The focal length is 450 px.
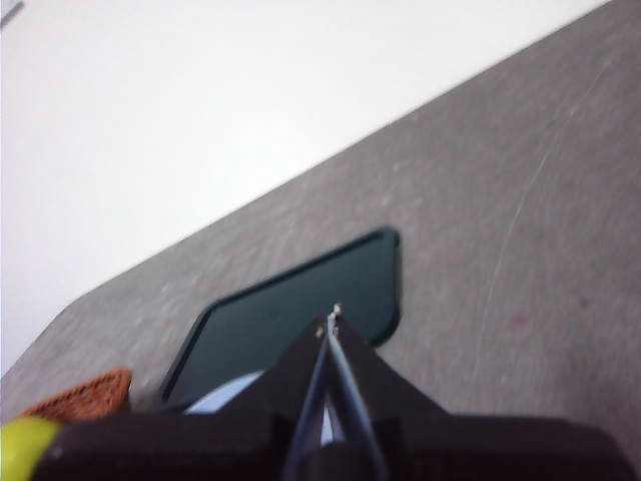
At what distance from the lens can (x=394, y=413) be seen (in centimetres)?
7.9

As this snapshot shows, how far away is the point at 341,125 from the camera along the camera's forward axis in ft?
2.550

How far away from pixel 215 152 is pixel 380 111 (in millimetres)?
306

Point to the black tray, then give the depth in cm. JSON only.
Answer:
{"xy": [300, 311], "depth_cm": 43.1}

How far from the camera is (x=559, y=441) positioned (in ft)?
0.179

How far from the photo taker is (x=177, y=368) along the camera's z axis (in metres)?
0.478

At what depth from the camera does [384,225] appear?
19.00 inches

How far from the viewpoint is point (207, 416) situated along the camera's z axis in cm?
5.8

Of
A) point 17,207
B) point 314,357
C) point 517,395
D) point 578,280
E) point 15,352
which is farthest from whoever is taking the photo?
point 15,352

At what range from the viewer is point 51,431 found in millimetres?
421

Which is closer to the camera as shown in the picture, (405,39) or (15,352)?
(405,39)

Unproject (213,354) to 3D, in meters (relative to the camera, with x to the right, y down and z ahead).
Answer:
(-0.118, 0.118, 0.464)

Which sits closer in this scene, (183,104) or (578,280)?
(578,280)

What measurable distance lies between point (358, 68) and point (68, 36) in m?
0.482

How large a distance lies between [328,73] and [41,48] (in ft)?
1.605

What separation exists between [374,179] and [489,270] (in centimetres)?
28.8

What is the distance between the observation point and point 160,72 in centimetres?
76.2

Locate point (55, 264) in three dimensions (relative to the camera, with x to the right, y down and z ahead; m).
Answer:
(-0.610, 0.055, 1.015)
